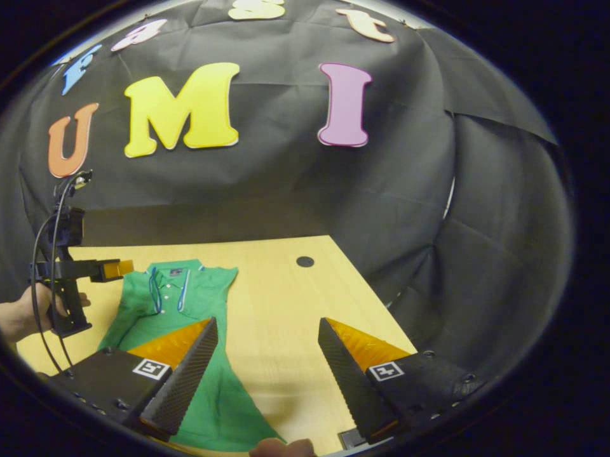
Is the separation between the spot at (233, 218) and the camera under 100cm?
yep
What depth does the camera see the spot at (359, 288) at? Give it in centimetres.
Somewhere near 51cm.
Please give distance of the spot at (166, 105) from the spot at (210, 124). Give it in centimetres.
It comes to 16cm.
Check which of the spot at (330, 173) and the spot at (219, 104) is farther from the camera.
The spot at (330, 173) is farther.
